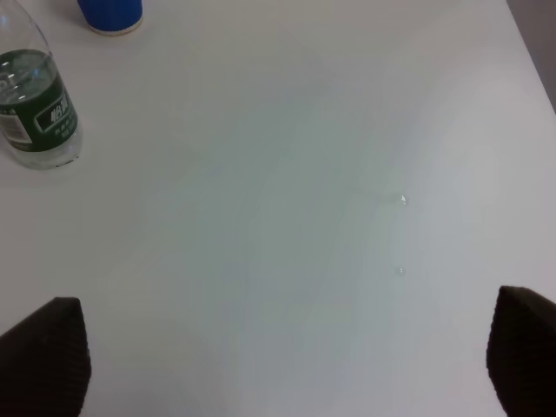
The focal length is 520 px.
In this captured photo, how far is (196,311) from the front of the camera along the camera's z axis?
0.369 metres

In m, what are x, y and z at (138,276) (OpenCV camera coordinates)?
(-0.101, 0.048, 0.384)

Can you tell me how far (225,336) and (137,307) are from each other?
0.217 feet

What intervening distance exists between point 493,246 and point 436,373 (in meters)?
0.117

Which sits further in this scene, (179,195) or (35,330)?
(179,195)

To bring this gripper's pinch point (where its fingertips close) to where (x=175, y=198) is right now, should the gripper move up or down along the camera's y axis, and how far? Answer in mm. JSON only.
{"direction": "up", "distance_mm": 41}

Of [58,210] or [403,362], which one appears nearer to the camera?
[403,362]

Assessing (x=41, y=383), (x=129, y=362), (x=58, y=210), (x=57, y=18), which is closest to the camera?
(x=41, y=383)

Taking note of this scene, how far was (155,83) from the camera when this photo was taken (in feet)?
1.650

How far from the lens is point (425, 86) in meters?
0.512

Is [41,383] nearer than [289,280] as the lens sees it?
Yes

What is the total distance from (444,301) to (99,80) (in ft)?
1.205

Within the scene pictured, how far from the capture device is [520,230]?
417 mm

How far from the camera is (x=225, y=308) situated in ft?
1.217

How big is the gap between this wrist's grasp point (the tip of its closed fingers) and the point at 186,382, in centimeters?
24.3

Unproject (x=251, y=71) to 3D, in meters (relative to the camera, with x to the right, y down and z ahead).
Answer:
(-0.024, -0.138, 0.517)

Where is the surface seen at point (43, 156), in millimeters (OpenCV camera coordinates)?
(-187, -44, 424)

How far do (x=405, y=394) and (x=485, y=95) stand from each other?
1.007 ft

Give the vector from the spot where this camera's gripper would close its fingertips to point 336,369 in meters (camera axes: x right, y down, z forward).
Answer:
(0.035, 0.074, 0.228)

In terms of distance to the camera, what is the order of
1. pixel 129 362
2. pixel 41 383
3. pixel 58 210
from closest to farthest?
pixel 41 383 < pixel 129 362 < pixel 58 210

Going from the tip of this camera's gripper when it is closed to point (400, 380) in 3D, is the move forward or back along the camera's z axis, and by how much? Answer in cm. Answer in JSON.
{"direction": "forward", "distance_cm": 22.6}

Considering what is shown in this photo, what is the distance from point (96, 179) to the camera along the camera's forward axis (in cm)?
43.6

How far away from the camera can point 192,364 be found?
13.69 inches

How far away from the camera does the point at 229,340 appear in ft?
1.174

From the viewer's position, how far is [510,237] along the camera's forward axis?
413 millimetres

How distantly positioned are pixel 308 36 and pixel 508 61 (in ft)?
0.670

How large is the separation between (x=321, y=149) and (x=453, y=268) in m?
0.150
